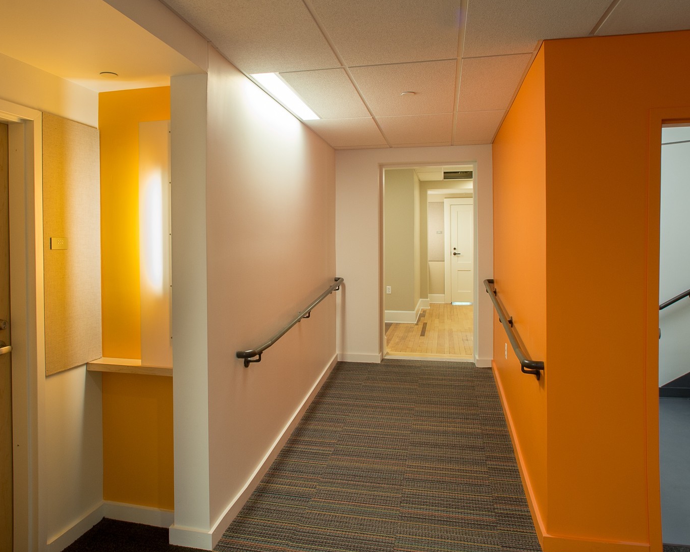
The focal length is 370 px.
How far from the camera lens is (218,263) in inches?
85.5

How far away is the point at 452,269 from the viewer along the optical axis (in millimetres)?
8196

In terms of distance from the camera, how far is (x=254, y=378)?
259cm

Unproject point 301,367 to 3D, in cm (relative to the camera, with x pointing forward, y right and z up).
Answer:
(349, -31, -78)

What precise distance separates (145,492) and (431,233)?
272 inches

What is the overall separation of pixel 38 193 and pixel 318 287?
2317 mm

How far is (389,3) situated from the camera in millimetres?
1448

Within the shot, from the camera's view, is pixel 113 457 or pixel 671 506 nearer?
pixel 671 506

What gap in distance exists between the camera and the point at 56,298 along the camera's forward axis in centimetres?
236

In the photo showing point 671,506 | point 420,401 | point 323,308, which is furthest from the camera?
point 323,308

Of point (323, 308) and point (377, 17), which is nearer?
point (377, 17)

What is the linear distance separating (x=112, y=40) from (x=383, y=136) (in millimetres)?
2519

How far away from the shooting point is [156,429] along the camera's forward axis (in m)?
2.55

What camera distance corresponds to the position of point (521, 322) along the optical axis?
93.8 inches

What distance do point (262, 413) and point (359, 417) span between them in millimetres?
995

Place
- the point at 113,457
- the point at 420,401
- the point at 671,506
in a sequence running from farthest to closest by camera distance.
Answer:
the point at 420,401
the point at 113,457
the point at 671,506

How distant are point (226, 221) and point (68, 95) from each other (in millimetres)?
1115

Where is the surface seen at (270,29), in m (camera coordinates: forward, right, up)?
(1.76, -0.32, 1.17)

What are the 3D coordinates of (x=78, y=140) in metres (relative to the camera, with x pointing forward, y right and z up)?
(2.41, -1.46, 0.80)

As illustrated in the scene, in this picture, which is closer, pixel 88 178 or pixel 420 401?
pixel 88 178

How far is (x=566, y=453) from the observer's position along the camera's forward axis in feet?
5.74

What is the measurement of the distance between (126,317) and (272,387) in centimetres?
101

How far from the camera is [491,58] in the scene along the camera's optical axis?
6.12ft
